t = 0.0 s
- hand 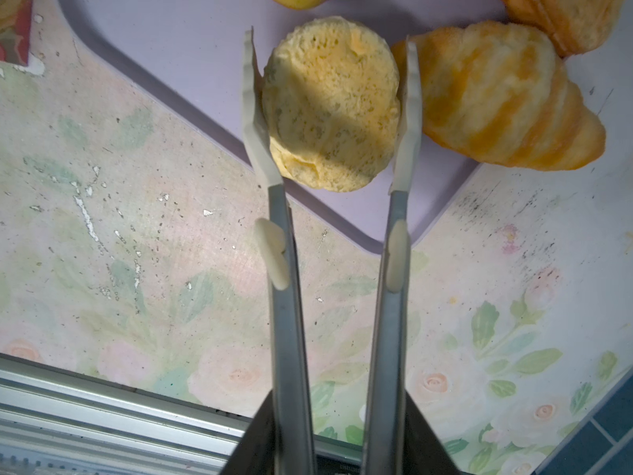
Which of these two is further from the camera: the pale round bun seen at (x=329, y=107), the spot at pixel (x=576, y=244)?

The spot at pixel (x=576, y=244) is the farther one.

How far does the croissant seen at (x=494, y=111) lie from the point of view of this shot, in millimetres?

Maybe 142 millimetres.

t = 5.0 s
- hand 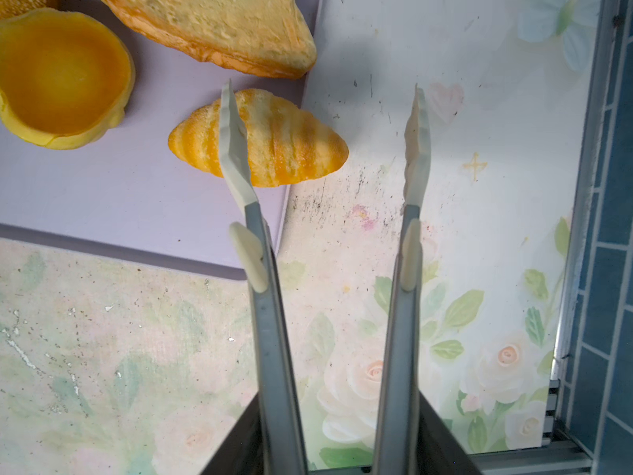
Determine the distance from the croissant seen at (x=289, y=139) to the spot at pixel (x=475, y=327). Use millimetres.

Approximately 267 millimetres.

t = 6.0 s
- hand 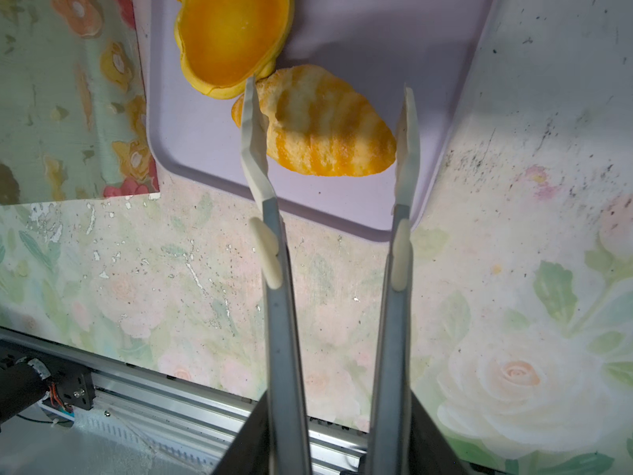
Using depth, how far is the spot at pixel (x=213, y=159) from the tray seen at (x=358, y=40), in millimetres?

It's about 163 millimetres.

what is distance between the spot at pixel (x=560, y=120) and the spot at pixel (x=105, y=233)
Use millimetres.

Best guess: 466 millimetres.

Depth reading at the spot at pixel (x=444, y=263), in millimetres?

The depth is 226 millimetres.

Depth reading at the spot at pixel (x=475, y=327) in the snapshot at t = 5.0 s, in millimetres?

Estimated at 283 millimetres.

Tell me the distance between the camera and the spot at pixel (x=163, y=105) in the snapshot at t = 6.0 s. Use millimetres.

That's 276 millimetres.

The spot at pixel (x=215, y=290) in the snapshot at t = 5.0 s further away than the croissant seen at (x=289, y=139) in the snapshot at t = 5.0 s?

Yes

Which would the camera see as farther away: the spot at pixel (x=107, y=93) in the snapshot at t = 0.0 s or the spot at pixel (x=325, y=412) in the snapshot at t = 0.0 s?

I think the spot at pixel (x=325, y=412) in the snapshot at t = 0.0 s.

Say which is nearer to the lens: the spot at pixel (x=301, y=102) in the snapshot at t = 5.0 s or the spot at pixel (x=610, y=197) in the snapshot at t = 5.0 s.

It's the spot at pixel (x=301, y=102) in the snapshot at t = 5.0 s.

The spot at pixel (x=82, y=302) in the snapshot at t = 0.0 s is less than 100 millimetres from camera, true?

No

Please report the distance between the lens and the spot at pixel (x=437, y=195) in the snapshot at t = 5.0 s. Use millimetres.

Roughly 266 millimetres from the viewpoint.

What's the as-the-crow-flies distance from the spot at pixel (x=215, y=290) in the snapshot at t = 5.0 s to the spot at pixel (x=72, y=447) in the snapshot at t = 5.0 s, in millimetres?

It comes to 208 millimetres.

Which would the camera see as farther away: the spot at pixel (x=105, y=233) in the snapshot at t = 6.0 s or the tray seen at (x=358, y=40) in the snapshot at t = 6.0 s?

The spot at pixel (x=105, y=233) in the snapshot at t = 6.0 s is the more distant one.

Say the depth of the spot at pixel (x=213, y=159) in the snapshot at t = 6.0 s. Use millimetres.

Around 272 millimetres.

